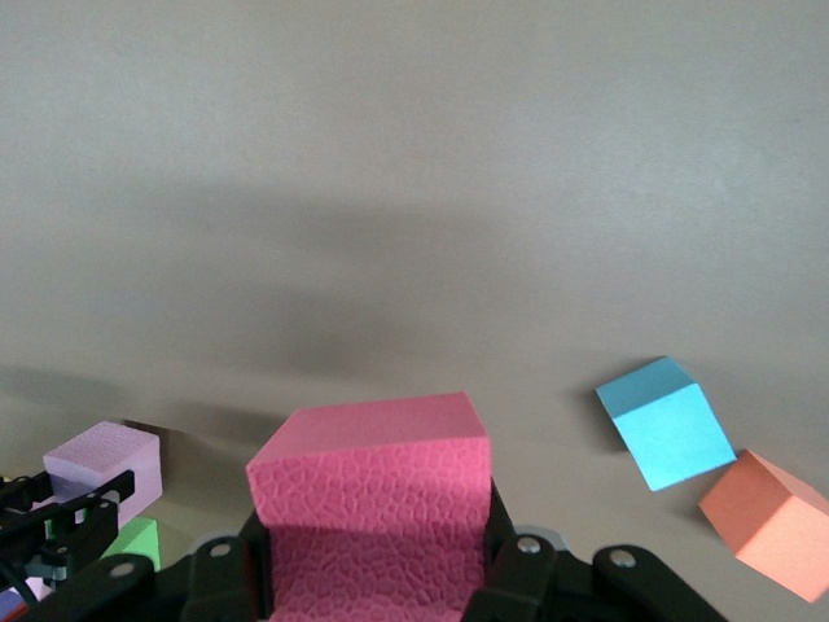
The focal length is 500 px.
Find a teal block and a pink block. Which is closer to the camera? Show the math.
Teal block: at (657, 407), depth ≈ 32.7 cm
Pink block: at (372, 491), depth ≈ 12.3 cm
Comparison: 12.3 < 32.7
Closer to the camera: pink block
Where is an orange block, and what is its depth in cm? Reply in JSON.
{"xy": [767, 515], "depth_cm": 33.4}
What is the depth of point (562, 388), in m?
0.392
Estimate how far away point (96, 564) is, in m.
0.105
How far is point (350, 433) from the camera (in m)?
0.135
